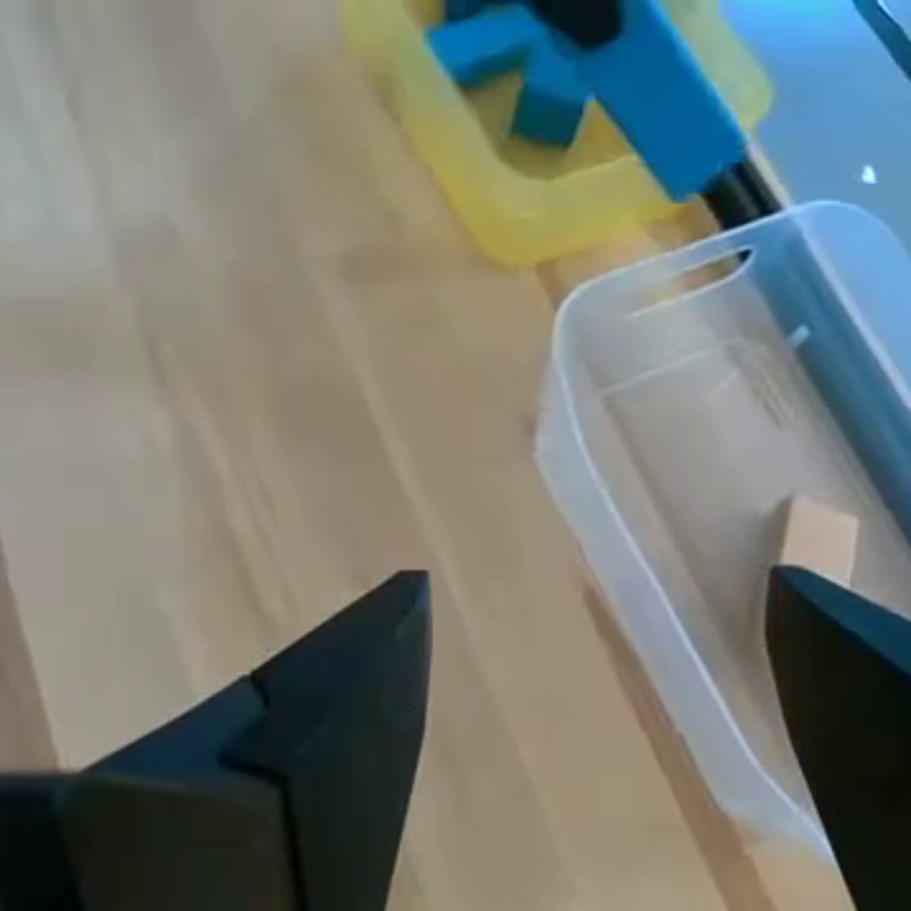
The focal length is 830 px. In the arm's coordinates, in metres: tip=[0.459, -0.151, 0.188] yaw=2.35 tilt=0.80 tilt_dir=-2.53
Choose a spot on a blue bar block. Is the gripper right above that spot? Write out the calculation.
Blue bar block: pixel (657, 97)
Spot straight below the gripper: (464, 742)
Offset right in the picture: about 0.049 m
Offset up in the picture: about 0.200 m
Picture right, in the arm's axes = (cos(yaw), sin(yaw)) = (cos(2.35), sin(2.35)) = (-0.703, 0.711)
Picture up, in the arm's axes = (-sin(yaw), cos(yaw)) = (-0.711, -0.703)
Move = offset right * picture right + offset up * picture up = 0.049 * (-0.703, 0.711) + 0.200 * (-0.711, -0.703) = (-0.177, -0.106) m
New position = tip + move = (0.459, -0.151) + (-0.177, -0.106) = (0.282, -0.257) m
Length of the move = sqrt((-0.177)^2 + (-0.106)^2) = 0.206 m
Lined up (within 0.02 m)? 0.206 >= 0.02, so no
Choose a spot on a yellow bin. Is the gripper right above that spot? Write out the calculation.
Yellow bin: pixel (545, 202)
Spot straight below the gripper: (464, 742)
Offset right in the picture: about 0.020 m
Offset up in the picture: about 0.195 m
Picture right, in the arm's axes = (cos(yaw), sin(yaw)) = (cos(2.35), sin(2.35)) = (-0.703, 0.711)
Picture up, in the arm's axes = (-sin(yaw), cos(yaw)) = (-0.711, -0.703)
Move = offset right * picture right + offset up * picture up = 0.020 * (-0.703, 0.711) + 0.195 * (-0.711, -0.703) = (-0.153, -0.123) m
New position = tip + move = (0.459, -0.151) + (-0.153, -0.123) = (0.306, -0.274) m
Length of the move = sqrt((-0.153)^2 + (-0.123)^2) = 0.196 m
Lined up (within 0.02 m)? 0.196 >= 0.02, so no
